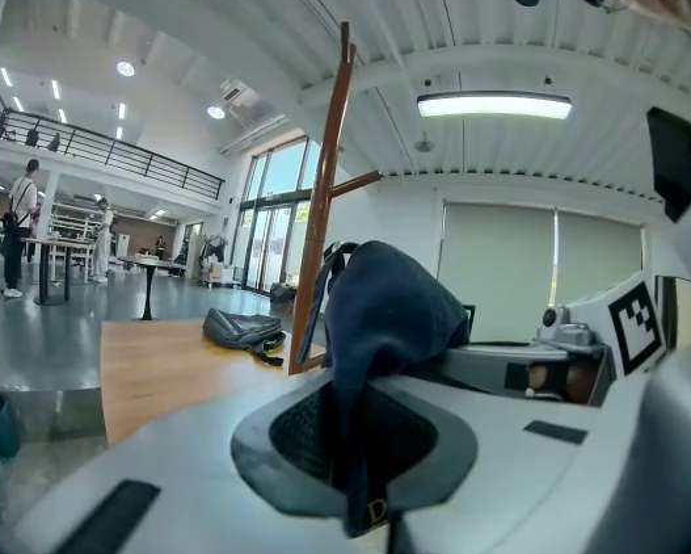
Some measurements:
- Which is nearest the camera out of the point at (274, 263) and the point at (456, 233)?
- the point at (456, 233)
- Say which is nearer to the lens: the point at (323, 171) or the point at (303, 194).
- the point at (323, 171)
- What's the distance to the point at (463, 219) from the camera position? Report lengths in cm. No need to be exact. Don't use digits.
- two hundred sixty-nine centimetres
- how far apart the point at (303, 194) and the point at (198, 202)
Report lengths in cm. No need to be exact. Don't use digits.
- three hundred eighty-five centimetres
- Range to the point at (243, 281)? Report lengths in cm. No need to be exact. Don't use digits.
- five hundred twenty-eight centimetres
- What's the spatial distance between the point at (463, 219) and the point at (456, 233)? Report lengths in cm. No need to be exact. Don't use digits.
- twenty-three centimetres
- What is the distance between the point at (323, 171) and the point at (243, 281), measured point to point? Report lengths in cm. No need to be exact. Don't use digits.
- five hundred seventy-eight centimetres
